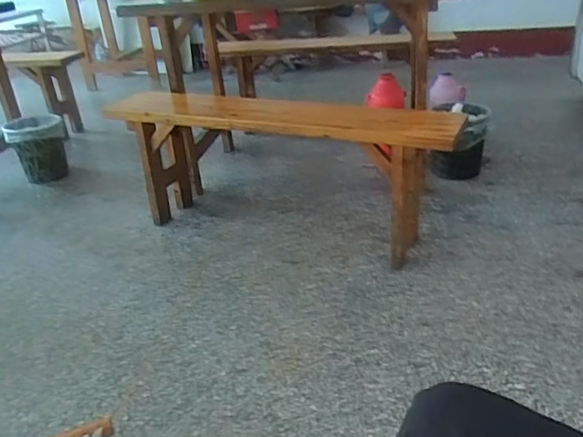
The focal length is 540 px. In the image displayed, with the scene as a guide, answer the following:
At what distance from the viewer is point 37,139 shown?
2.41 metres

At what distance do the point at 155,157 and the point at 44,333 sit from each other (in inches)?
28.34

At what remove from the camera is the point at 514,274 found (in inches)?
61.27

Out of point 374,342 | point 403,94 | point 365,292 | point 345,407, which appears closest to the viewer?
point 345,407

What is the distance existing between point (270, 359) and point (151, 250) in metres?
0.71

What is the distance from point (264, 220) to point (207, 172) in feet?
1.65

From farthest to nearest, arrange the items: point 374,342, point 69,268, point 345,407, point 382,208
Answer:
point 382,208 → point 69,268 → point 374,342 → point 345,407

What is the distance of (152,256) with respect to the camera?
1.82 metres

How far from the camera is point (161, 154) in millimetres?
1945

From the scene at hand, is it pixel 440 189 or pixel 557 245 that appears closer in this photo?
pixel 557 245

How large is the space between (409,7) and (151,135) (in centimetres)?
99.4

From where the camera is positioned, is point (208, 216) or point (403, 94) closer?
point (208, 216)

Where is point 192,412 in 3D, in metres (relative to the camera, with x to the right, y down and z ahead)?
(-0.220, 0.433, 1.207)

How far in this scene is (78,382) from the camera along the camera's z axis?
132.4 cm

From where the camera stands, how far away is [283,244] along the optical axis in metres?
1.82

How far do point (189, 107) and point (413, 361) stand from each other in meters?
1.07

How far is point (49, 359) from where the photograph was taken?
141.6 centimetres

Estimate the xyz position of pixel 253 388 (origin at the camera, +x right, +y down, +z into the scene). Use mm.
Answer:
(-89, 397, 1261)

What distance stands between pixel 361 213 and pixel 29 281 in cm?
113.7

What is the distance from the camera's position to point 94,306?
1.59 m

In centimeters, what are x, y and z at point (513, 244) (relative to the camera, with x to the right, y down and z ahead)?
(71.1, 8.5, 169.9)

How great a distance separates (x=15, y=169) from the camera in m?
2.50

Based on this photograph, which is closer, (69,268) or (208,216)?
(69,268)
